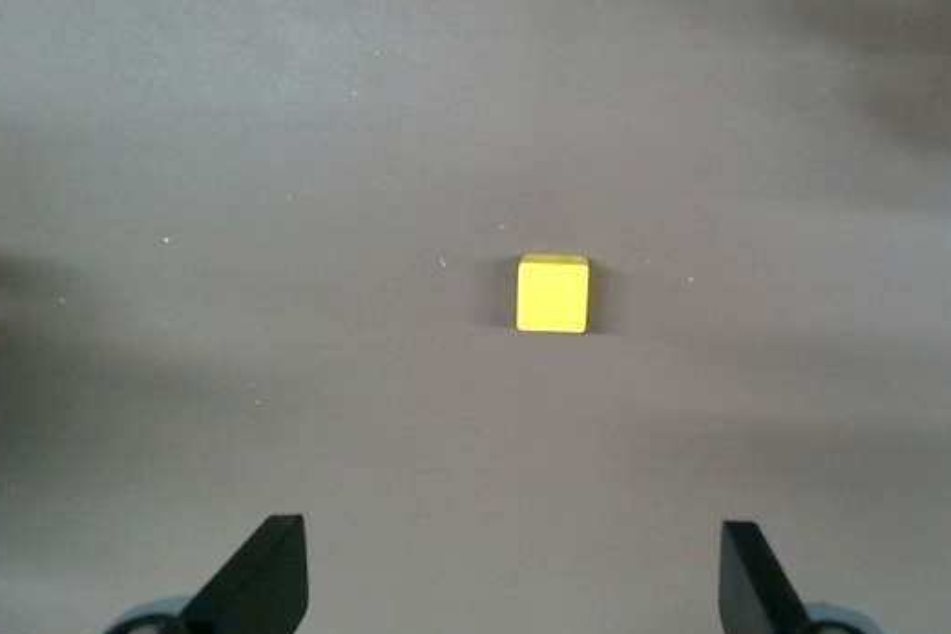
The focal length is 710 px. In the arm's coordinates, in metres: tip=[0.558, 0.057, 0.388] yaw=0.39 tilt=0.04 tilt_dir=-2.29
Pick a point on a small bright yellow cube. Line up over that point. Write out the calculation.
Small bright yellow cube: pixel (552, 282)
Spot straight below the gripper: (564, 300)
Offset right in the image ≈ -0.009 m
Offset up in the image ≈ 0.013 m
Image right, in the arm's axes = (cos(yaw), sin(yaw)) = (cos(0.39), sin(0.39)) = (0.925, 0.380)
Image up, in the arm's axes = (-sin(yaw), cos(yaw)) = (-0.380, 0.925)
Move = offset right × image right + offset up × image up = -0.009 × (0.925, 0.380) + 0.013 × (-0.380, 0.925) = (-0.013, 0.009) m
New position = tip + move = (0.558, 0.057) + (-0.013, 0.009) = (0.545, 0.066) m
Distance to move = √((-0.013)² + 0.009²) = 0.016 m
Lined up to begin with (within 0.02 m)? 0.016 < 0.02, so yes
